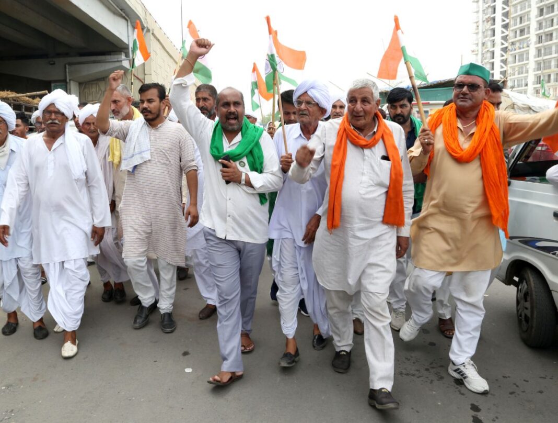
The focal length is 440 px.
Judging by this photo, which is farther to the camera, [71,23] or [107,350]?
[71,23]

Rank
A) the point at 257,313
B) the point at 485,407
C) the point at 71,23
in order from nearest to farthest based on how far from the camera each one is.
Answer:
the point at 485,407 → the point at 257,313 → the point at 71,23

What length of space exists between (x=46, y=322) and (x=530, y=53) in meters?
90.4

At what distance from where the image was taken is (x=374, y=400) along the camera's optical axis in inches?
106

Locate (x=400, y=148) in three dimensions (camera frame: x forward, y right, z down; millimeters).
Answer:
(2959, 817, -418)

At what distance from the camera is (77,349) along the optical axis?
3643 millimetres

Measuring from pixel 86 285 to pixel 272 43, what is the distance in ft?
8.55

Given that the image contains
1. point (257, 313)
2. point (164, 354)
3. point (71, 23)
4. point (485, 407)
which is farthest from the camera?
point (71, 23)

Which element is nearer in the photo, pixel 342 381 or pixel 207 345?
pixel 342 381

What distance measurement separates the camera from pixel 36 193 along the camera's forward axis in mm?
3785

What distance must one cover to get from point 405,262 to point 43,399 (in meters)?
3.12

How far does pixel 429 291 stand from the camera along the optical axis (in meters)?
3.24

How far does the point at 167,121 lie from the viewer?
4.06 metres

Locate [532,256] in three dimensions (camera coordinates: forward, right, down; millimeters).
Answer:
(3480, 1994, 356)

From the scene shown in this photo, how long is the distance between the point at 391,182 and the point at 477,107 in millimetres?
878

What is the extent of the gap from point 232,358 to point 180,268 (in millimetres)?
2955

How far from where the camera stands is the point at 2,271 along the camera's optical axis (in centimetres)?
407

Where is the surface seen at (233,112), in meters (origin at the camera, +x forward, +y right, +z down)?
(3.06, -0.32, -0.69)

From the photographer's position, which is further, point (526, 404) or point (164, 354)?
point (164, 354)

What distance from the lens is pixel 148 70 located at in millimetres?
18109

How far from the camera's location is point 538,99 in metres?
13.5

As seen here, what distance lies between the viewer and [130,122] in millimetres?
4055

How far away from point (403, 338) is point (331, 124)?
1818 mm
